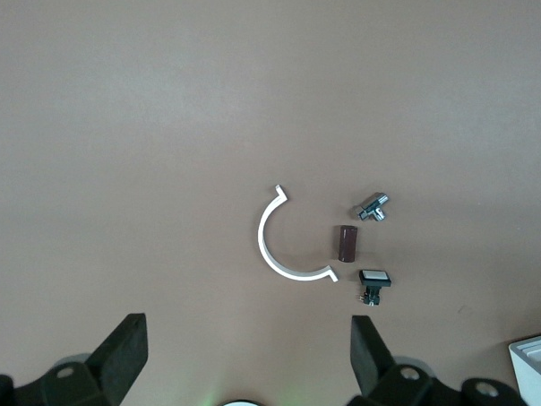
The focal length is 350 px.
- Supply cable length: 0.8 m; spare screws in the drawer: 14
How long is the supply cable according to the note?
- 0.8 m
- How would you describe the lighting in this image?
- Soft and fairly even, with faint shadows
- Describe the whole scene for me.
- A few small items lie close together on a plain greyish-beige surface: a white curved strip, a dark brown cylinder, a shiny metallic fitting and a black part with a pale top. Two black gripper fingers reach in from the bottom edge. Part of a white container shows at the lower right.
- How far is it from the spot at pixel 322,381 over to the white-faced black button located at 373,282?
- around 23.7 cm
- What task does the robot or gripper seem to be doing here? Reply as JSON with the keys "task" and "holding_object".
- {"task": "approaching small parts on a flat surface, possibly to pick them up", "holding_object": false}
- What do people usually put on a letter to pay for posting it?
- A postage stamp
